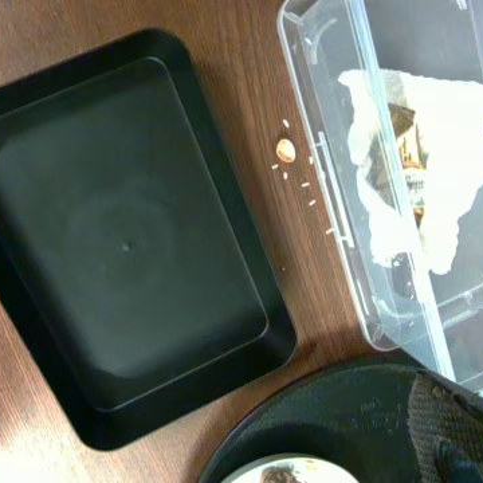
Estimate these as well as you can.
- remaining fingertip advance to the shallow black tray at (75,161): 25.1 centimeters
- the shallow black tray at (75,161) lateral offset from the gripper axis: left by 9.5 centimeters
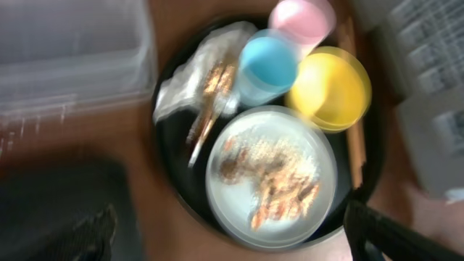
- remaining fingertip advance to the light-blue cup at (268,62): 27.7 centimeters
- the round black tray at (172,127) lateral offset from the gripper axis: left by 8.4 centimeters
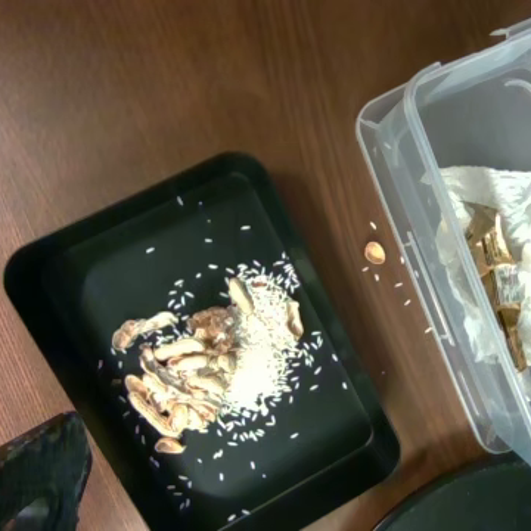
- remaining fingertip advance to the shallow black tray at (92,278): 24.1 centimeters
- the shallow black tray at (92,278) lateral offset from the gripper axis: left by 17.2 centimeters
